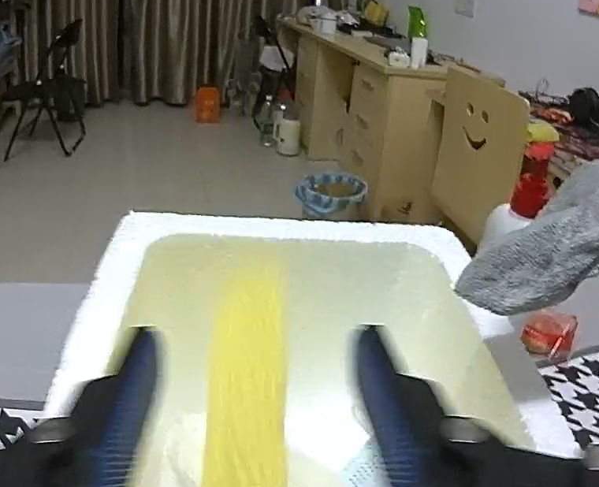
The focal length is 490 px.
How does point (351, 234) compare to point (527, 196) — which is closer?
point (351, 234)

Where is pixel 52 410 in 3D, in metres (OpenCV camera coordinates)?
(-0.074, 0.053, 0.128)

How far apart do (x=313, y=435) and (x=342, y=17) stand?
280.4cm

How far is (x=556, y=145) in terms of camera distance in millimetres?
1043

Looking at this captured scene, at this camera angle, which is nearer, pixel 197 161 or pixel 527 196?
pixel 527 196

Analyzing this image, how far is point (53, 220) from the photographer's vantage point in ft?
6.286

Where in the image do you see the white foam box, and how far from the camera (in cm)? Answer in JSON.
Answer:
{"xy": [110, 294], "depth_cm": 18.0}

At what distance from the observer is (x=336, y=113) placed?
2.595 m

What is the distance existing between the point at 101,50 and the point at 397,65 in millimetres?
2468

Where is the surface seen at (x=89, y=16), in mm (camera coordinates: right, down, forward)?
(-1514, -1649, 3025)

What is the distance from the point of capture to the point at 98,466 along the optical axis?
0.231 feet

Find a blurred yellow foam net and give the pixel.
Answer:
[248,396]

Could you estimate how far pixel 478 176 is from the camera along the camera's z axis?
121.1 cm

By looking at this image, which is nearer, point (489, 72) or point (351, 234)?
point (351, 234)

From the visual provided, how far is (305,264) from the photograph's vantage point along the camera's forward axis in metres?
0.242

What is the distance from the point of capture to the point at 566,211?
0.131m

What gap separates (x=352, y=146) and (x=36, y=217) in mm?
1458

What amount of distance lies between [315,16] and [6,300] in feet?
8.895

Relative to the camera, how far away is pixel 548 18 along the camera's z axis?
1.523 m
